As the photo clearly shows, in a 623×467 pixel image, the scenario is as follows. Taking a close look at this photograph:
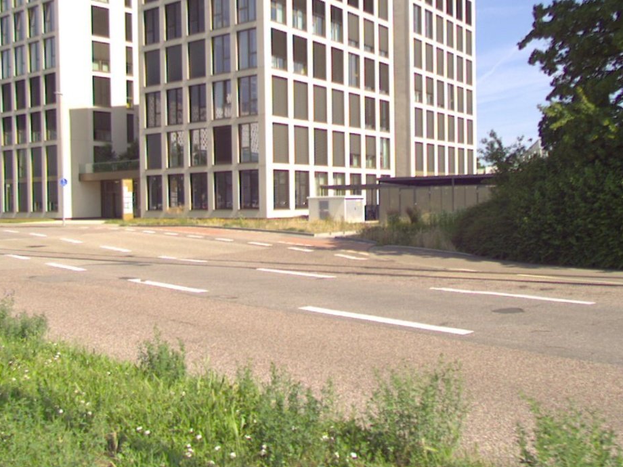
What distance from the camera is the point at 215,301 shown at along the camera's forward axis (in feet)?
35.9

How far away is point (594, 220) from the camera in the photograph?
1736 centimetres

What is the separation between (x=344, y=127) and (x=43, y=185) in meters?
31.3

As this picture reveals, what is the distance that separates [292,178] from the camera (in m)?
53.2

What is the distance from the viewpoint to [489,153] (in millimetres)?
21723

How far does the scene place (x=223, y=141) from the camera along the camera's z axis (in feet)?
174

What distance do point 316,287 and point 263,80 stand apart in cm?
3942

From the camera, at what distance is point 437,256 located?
20325mm

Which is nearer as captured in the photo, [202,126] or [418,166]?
[202,126]

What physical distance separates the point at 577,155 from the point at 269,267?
863 cm

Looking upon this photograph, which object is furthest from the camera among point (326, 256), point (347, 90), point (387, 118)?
point (387, 118)

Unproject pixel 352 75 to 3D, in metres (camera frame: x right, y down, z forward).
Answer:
(3.66, -13.94, 61.01)

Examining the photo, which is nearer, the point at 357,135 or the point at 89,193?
the point at 357,135

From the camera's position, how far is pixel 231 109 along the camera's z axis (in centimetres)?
5212

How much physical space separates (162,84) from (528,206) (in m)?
43.4

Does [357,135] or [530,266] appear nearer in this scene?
[530,266]

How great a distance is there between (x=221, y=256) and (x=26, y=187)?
2152 inches

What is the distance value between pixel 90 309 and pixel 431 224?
64.9ft

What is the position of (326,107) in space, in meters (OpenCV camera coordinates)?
(1.21, -10.40, 56.91)

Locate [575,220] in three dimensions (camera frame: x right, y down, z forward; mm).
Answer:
(6776, -324, 17599)

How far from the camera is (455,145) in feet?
257

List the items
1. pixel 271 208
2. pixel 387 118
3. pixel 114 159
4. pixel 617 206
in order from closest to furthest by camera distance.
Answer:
1. pixel 617 206
2. pixel 271 208
3. pixel 387 118
4. pixel 114 159

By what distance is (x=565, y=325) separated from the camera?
27.6 ft
